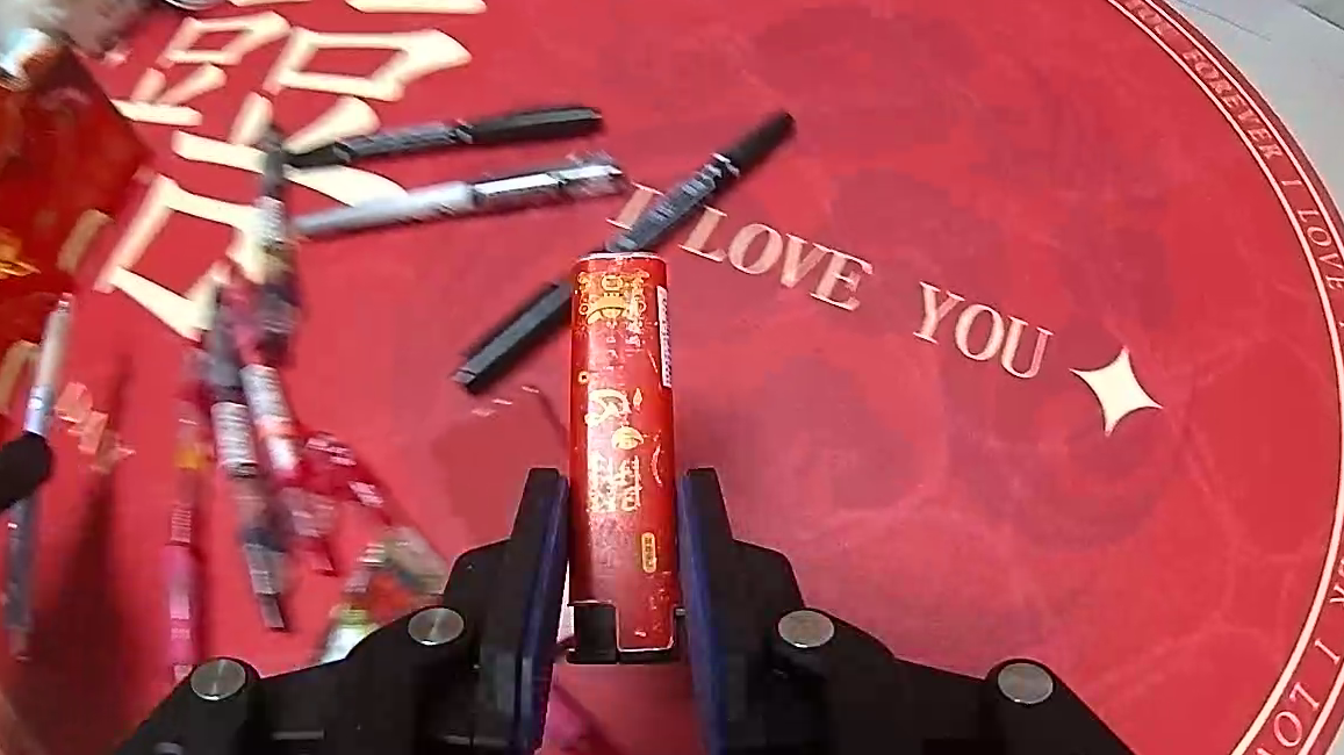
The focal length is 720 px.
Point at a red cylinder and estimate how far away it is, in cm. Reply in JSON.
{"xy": [625, 558], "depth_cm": 10.8}
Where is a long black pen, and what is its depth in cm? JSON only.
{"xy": [489, 358], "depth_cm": 20.9}
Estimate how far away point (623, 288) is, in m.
0.139
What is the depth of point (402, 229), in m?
0.256
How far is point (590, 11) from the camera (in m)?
0.309
